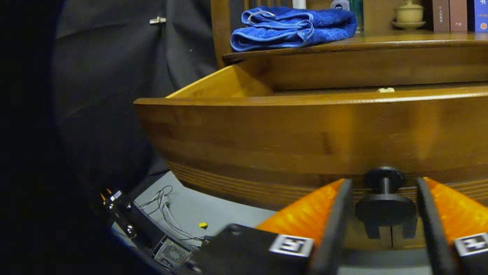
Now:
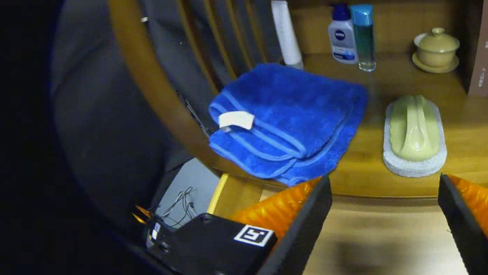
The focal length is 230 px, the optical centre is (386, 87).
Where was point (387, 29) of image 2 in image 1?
[373, 9]
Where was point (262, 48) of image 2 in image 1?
hidden
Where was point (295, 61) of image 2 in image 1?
hidden
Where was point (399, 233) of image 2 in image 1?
hidden
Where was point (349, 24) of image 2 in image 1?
out of view
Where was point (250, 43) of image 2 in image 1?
[274, 5]
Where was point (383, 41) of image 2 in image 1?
[370, 19]
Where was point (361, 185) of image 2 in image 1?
[349, 43]
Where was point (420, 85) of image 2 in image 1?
[398, 31]
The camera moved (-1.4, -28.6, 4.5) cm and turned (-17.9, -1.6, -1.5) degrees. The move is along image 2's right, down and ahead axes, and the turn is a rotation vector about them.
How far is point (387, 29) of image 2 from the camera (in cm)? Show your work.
Match in image 1: (373, 9)
Lens distortion: too large to triangulate
Depth by eye ≈ 45.5 cm
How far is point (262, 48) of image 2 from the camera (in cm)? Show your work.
Match in image 1: hidden, so can't triangulate
Depth by eye ≈ 38.5 cm
